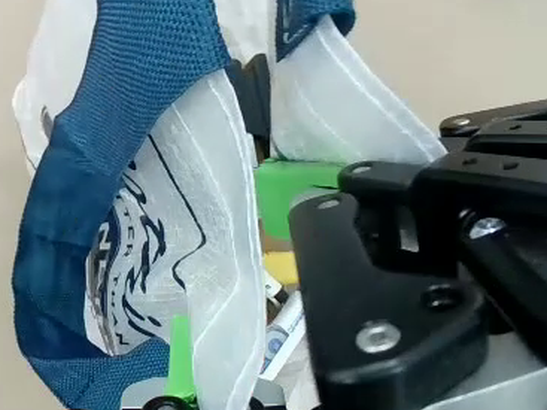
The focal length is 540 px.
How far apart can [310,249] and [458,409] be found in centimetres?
4.3

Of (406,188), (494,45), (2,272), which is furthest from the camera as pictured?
(494,45)

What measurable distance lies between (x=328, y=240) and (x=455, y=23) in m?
0.41

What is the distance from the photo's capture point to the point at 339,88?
0.12 meters

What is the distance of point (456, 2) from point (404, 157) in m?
0.39

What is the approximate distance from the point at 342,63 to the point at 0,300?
0.32 m

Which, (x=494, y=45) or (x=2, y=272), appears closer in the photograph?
(x=2, y=272)

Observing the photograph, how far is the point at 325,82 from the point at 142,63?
0.134 ft

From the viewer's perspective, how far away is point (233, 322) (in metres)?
0.12

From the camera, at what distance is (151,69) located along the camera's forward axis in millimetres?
115

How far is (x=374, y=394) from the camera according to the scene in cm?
6.7

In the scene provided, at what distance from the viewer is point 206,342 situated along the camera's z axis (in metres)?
0.12

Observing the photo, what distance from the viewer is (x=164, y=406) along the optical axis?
0.11 metres

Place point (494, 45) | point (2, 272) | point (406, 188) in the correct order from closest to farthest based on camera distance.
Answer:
point (406, 188)
point (2, 272)
point (494, 45)

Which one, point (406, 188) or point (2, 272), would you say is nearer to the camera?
point (406, 188)

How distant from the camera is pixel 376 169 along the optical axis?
12.0cm

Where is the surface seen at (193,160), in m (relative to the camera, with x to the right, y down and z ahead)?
(-0.019, -0.010, 0.124)

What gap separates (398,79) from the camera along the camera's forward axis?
424mm

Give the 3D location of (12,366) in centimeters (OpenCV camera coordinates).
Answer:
(-18.3, 11.5, 34.0)

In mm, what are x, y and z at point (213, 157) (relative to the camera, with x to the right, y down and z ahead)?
(-13, -11, 120)

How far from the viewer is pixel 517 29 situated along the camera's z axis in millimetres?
465

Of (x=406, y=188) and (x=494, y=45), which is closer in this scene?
(x=406, y=188)
